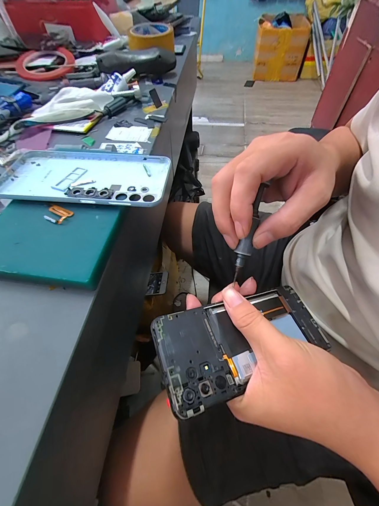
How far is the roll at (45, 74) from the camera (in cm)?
42.1
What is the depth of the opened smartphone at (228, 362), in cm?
19.2
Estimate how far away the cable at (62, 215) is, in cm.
19.5
